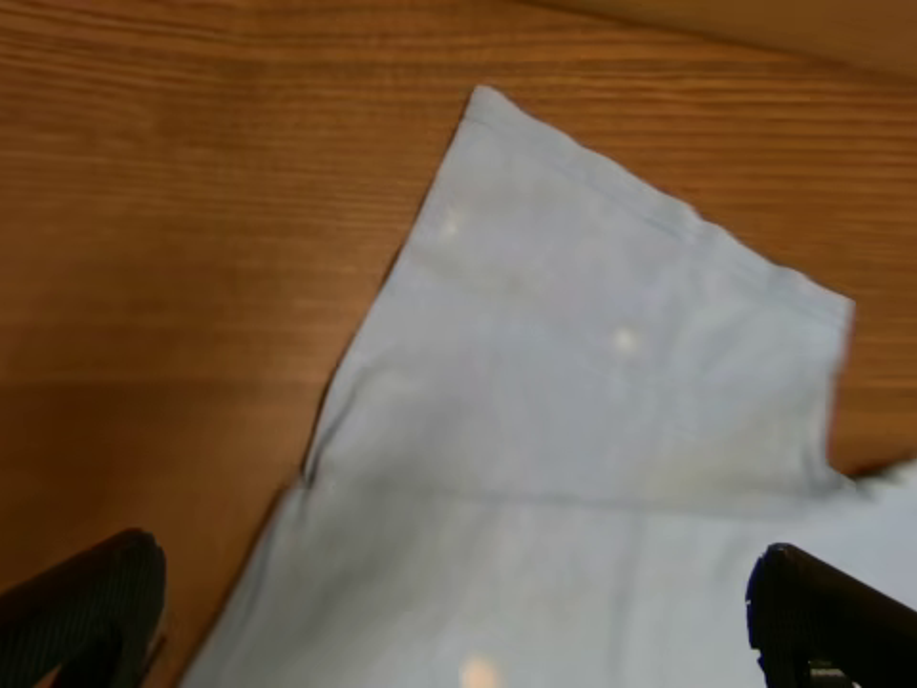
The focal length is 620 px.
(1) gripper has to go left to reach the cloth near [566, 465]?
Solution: No.
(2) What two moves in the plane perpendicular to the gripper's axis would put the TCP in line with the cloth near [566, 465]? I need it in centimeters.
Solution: It's 4.2 cm right and 7.7 cm down.
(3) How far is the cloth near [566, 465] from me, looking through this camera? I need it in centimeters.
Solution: Its depth is about 24.3 cm.
